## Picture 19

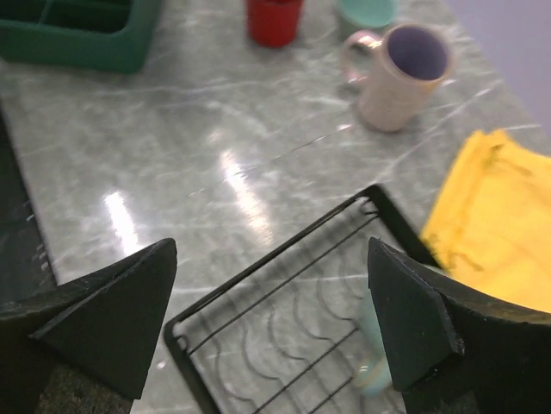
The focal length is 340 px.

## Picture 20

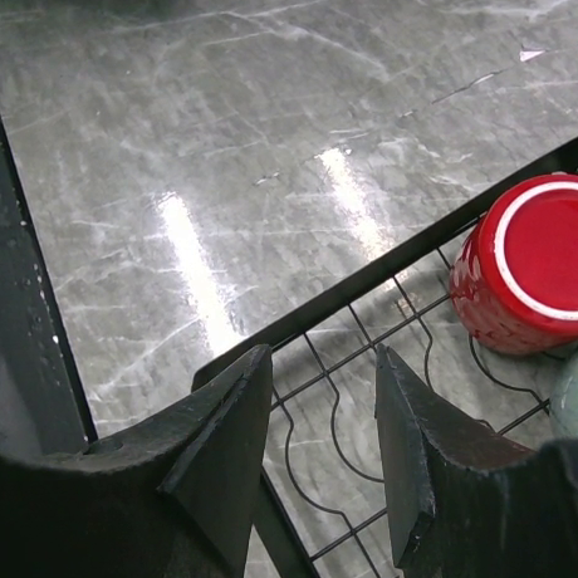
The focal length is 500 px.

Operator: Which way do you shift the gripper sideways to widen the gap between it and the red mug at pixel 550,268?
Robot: left
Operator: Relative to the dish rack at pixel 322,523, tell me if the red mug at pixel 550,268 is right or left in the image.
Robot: right
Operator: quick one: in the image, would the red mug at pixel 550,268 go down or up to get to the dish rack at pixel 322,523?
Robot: down
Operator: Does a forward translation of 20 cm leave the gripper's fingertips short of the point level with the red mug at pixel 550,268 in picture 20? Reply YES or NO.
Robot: NO
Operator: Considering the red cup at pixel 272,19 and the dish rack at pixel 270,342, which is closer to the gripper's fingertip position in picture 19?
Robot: the dish rack
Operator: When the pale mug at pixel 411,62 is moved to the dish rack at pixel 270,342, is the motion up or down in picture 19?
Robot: down
